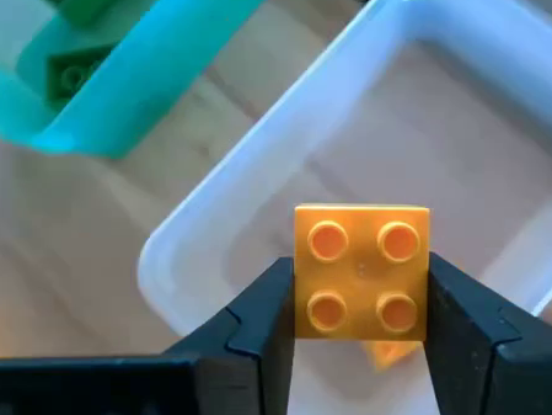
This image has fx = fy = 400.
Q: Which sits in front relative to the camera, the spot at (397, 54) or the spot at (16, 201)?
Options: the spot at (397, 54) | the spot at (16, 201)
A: the spot at (397, 54)
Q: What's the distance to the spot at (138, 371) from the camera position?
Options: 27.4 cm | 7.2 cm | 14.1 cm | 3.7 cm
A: 3.7 cm
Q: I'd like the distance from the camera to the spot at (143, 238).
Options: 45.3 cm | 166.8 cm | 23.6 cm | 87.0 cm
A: 23.6 cm
